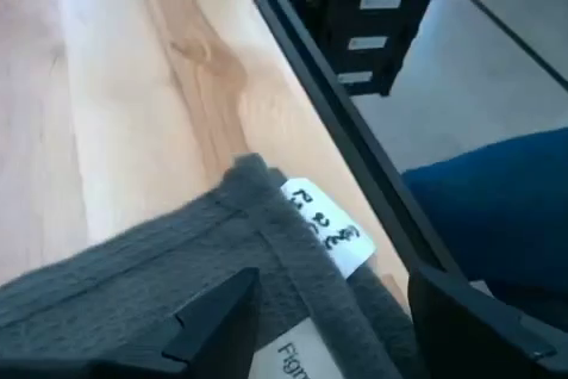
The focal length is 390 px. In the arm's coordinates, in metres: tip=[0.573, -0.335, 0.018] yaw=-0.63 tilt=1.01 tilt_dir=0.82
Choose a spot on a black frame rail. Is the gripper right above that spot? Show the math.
Black frame rail: pixel (368, 179)
Spot straight below the gripper: (335, 285)
Offset right in the picture ~ 0.015 m
Offset up in the picture ~ 0.046 m
Picture right, in the arm's axes = (cos(yaw), sin(yaw)) = (cos(-0.63), sin(-0.63)) = (0.808, -0.589)
Picture up, in the arm's axes = (-sin(yaw), cos(yaw)) = (0.589, 0.808)
Move = offset right * picture right + offset up * picture up = 0.015 * (0.808, -0.589) + 0.046 * (0.589, 0.808) = (0.039, 0.028) m
New position = tip + move = (0.573, -0.335) + (0.039, 0.028) = (0.612, -0.307) m
Distance to move = sqrt(0.039**2 + 0.028**2) = 0.048 m
Lined up (within 0.02 m)? 0.048 >= 0.02, so no
